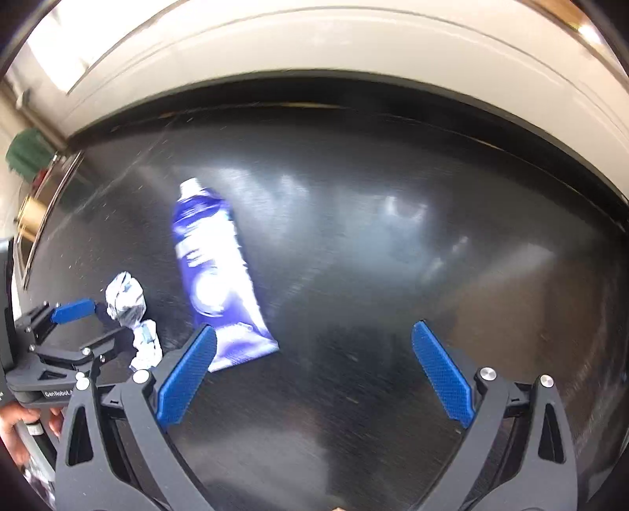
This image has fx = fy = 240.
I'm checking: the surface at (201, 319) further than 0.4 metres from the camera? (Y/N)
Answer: N.
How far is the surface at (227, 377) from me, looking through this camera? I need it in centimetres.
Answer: Its depth is about 16.0 centimetres.
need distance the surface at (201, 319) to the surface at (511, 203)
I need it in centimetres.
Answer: roughly 30.6 centimetres
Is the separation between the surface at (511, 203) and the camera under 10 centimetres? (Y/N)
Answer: N.
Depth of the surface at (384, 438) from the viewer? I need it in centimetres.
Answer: The camera is 13.4 centimetres from the surface at (384, 438).
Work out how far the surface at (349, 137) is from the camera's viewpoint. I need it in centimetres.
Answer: Somewhere near 22.3 centimetres.
